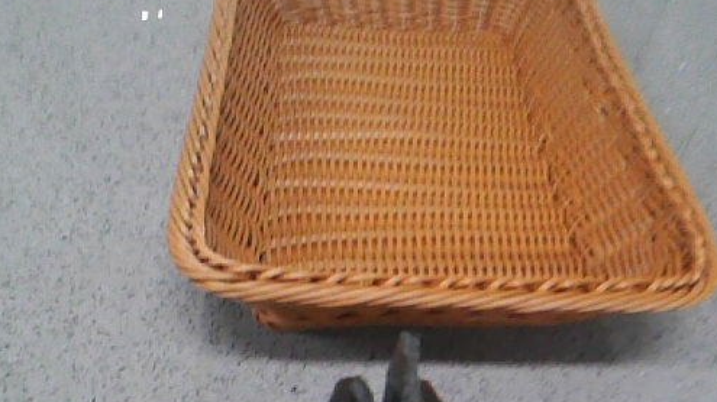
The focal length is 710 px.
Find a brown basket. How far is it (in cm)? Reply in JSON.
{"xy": [423, 145], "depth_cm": 43.2}
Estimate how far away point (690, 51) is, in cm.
57.3
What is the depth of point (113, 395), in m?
0.313
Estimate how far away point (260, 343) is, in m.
0.339
